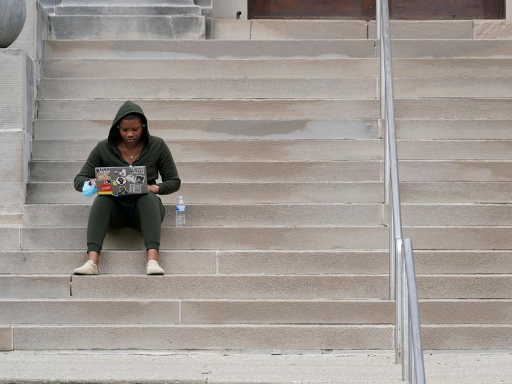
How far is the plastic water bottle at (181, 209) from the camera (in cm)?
1488.3
